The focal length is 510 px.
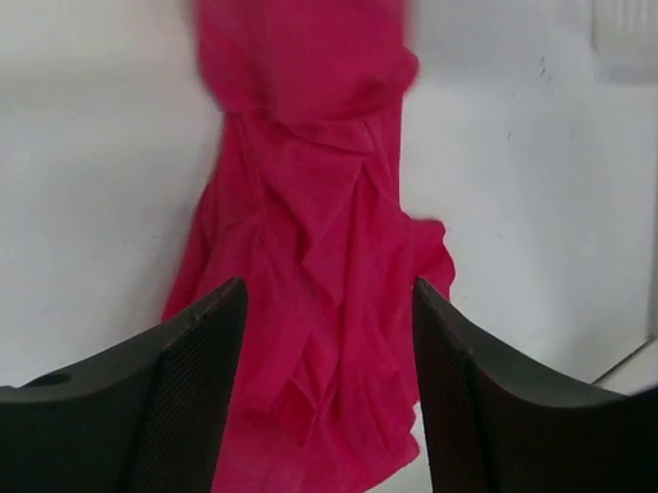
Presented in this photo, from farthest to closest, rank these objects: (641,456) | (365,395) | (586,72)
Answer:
1. (586,72)
2. (365,395)
3. (641,456)

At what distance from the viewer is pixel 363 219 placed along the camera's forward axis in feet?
1.194

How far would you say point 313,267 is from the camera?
0.328 m

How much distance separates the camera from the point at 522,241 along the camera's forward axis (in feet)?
1.661

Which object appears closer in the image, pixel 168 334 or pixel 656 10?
pixel 168 334

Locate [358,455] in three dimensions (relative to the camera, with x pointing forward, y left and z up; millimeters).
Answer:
(384, -23, -157)

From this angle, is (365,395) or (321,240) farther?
(365,395)

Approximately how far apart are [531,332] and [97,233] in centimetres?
44.5

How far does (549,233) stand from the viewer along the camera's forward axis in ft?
1.749

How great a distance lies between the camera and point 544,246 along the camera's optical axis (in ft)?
1.745

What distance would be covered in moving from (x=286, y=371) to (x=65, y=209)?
152 millimetres

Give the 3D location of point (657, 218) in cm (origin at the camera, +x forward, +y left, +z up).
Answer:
(69.5, -46.6, 4.0)

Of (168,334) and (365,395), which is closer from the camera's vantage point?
(168,334)

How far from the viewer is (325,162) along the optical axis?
0.315 metres

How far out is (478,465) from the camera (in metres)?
0.075

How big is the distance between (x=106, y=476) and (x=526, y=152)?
0.493m

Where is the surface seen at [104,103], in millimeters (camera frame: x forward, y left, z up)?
(266, 118, 75)

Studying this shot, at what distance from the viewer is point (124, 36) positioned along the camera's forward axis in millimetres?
266

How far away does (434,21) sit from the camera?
392 millimetres

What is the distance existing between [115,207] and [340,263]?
150 mm

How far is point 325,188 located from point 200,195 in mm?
77

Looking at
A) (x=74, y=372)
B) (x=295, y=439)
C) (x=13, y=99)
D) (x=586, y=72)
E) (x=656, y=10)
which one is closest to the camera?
(x=74, y=372)

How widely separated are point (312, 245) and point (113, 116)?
0.136m
